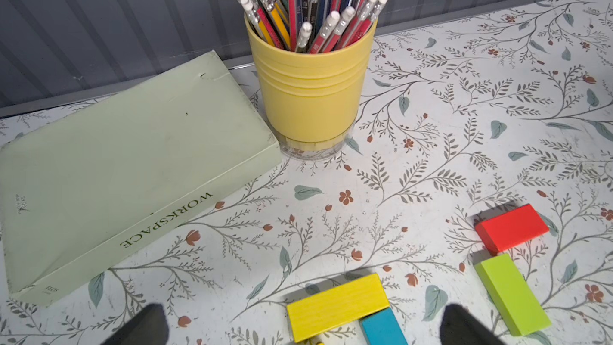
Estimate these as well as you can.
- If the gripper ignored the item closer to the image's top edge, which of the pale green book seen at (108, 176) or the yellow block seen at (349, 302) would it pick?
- the yellow block
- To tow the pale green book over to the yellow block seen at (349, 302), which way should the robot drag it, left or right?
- right
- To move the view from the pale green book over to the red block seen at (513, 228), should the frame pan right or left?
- right
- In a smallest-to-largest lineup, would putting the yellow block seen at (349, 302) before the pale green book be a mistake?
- no
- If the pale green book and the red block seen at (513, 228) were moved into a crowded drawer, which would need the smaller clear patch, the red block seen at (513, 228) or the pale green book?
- the red block
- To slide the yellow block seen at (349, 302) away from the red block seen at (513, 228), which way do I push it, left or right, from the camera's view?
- left
